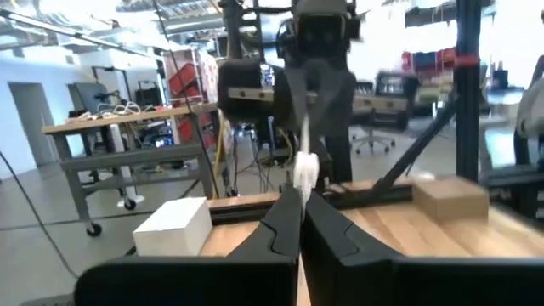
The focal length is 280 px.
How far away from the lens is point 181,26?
455.9cm

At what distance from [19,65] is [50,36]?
2.216ft

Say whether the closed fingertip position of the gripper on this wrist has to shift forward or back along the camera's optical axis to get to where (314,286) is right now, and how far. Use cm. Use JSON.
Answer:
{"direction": "back", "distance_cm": 3.2}

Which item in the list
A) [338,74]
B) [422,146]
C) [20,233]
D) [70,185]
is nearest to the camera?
[338,74]

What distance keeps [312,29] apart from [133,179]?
10.444 feet

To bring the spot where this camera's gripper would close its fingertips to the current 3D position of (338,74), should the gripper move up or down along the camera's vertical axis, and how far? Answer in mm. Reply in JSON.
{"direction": "up", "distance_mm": 90}

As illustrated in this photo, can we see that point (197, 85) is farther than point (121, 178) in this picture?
Yes

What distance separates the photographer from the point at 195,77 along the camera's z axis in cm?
363.8

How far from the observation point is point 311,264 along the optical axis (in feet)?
0.268

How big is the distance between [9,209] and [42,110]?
6.051 feet

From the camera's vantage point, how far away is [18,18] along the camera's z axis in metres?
4.132

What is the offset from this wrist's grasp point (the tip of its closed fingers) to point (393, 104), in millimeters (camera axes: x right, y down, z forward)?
(101, -66, 146)

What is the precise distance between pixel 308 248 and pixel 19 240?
3577mm

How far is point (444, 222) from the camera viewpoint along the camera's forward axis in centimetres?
54.7

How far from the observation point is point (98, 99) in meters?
3.763

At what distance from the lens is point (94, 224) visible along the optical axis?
8.319 ft

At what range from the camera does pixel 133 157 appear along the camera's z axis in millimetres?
2338

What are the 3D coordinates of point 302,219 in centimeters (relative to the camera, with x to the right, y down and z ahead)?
(0.8, 1.9, 8.3)

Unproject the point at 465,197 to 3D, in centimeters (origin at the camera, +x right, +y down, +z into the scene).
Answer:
(37.8, 8.3, 54.0)

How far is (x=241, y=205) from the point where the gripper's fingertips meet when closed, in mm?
641

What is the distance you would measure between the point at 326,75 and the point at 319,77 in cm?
1.9

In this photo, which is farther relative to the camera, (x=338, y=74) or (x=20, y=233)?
(x=20, y=233)

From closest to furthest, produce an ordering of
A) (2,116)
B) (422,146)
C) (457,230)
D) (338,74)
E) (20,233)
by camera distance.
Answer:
(338,74) < (457,230) < (422,146) < (20,233) < (2,116)

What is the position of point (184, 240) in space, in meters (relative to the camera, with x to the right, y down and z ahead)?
(-0.168, 0.159, 0.513)

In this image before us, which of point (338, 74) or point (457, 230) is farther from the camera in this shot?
point (457, 230)

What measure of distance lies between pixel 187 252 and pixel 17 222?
3.805m

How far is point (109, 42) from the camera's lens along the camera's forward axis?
15.557 feet
